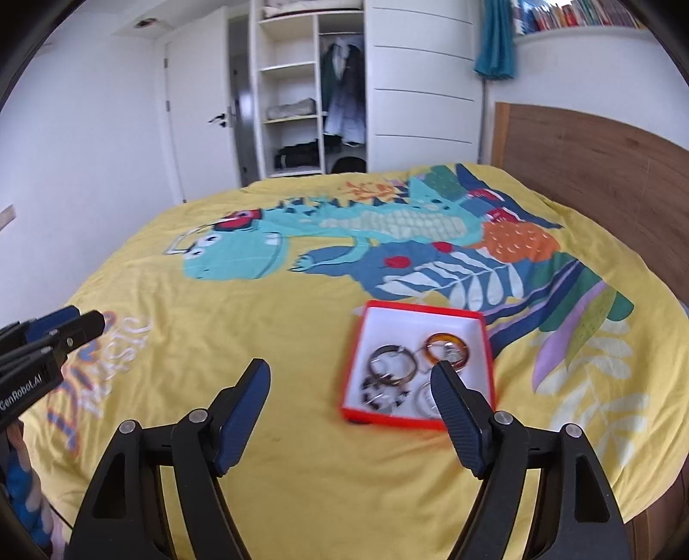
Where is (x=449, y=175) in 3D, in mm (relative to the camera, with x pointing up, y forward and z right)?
(511, 1003, 424)

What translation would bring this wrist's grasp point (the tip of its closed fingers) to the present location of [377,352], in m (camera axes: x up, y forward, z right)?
(-0.054, 0.279, 0.041)

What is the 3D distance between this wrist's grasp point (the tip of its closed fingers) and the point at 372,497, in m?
0.226

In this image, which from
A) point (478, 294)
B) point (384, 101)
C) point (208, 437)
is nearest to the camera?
point (208, 437)

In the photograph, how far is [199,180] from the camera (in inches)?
73.81

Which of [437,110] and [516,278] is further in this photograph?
[437,110]

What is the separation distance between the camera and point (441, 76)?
44.68 inches

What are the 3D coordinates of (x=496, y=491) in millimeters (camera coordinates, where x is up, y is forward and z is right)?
(-50, 45, 37)

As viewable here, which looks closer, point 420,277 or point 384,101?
point 420,277

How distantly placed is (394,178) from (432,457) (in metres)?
1.155

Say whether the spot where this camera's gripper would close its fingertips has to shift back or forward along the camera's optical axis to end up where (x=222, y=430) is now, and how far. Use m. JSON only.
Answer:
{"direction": "back", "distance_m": 0.062}

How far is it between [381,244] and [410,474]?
541 millimetres

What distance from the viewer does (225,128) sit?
1494mm

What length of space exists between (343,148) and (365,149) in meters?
0.178

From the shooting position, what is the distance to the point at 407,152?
1455 millimetres

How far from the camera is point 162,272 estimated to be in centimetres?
62.6

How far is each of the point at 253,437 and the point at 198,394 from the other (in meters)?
0.126

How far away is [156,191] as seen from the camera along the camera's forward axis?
70.77 inches

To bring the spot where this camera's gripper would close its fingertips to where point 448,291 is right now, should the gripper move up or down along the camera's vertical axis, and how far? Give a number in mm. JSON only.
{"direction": "up", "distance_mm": 42}

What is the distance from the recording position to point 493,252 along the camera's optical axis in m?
0.611

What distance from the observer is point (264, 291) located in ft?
1.794

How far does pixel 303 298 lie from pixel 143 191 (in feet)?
7.153

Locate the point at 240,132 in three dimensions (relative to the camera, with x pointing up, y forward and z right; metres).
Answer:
(1.216, 1.600, -0.822)

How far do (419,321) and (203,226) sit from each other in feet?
2.792

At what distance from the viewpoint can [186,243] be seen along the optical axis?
0.767 meters

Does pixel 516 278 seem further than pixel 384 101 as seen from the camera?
No

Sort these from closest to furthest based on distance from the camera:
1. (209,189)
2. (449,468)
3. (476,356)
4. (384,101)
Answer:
(449,468) < (476,356) < (384,101) < (209,189)
